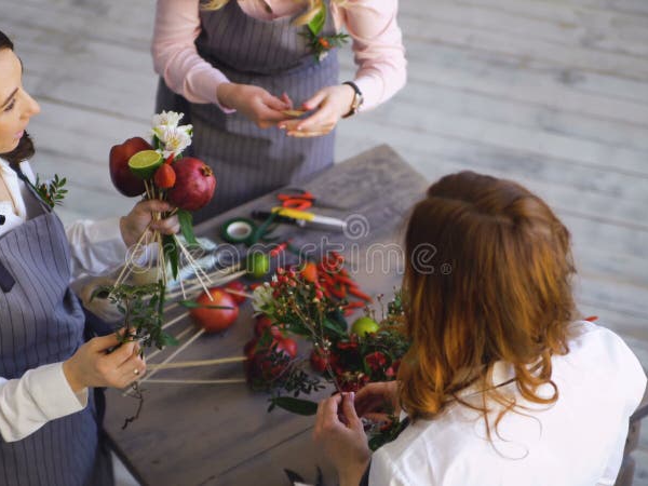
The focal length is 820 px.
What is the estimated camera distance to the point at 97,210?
130 inches

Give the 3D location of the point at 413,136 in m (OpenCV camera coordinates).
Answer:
(0.39, -0.47, 3.64)

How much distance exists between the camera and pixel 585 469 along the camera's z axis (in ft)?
4.08

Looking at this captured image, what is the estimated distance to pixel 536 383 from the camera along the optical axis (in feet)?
3.89

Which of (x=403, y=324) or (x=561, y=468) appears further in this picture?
(x=403, y=324)

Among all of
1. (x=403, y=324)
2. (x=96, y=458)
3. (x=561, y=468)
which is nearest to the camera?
(x=561, y=468)

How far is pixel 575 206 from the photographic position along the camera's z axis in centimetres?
339

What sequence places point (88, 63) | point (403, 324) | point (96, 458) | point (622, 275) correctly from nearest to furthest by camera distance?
point (403, 324) < point (96, 458) < point (622, 275) < point (88, 63)

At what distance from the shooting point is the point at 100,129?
3577mm

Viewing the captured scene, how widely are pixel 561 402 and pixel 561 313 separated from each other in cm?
13

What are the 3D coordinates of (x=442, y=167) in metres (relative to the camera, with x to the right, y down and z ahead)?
(0.50, -0.32, 3.51)

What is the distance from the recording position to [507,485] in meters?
1.16

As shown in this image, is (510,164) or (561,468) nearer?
(561,468)

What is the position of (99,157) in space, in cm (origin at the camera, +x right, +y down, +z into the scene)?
(-97, -37, 348)

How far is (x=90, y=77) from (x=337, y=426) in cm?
287

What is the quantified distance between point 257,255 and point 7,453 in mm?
667

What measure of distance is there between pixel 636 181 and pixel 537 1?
126 centimetres

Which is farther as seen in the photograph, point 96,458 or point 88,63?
point 88,63

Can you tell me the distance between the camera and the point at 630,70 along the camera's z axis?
392cm

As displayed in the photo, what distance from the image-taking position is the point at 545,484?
1192 millimetres

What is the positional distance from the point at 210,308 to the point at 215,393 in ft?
0.59

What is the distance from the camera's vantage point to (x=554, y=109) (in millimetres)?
3748

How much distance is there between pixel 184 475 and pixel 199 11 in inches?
45.6
